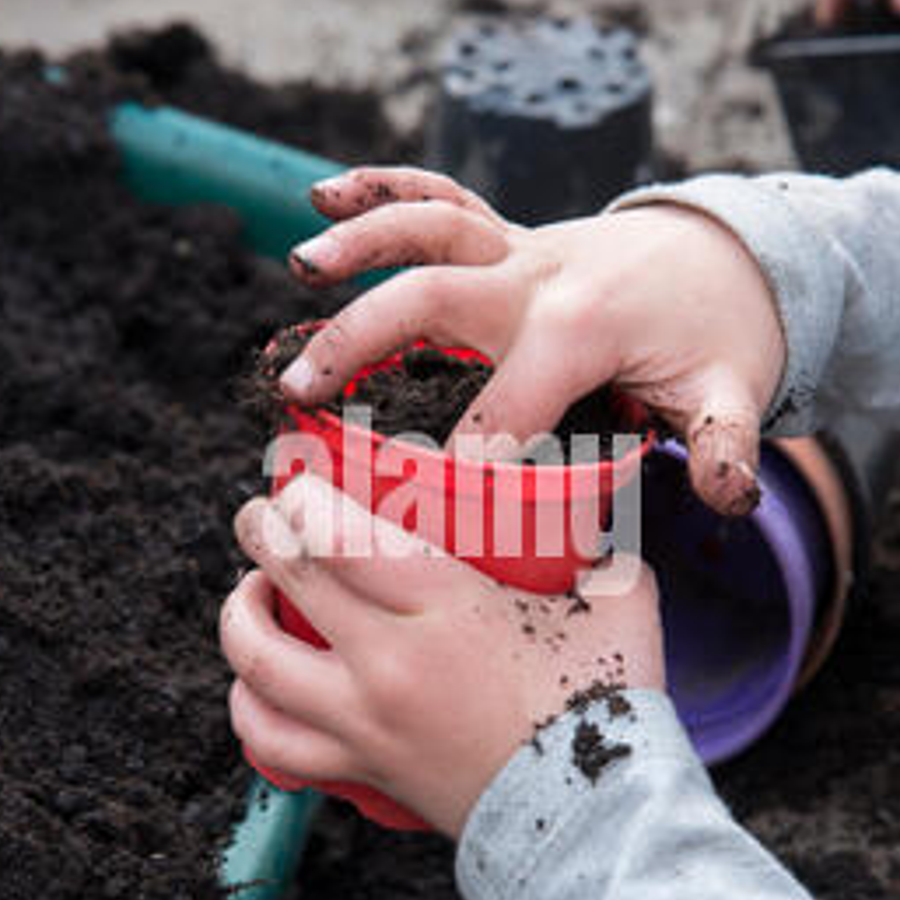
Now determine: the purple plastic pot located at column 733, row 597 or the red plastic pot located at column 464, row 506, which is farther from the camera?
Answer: purple plastic pot
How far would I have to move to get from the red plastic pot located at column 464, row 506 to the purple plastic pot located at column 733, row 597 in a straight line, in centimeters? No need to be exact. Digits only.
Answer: 29
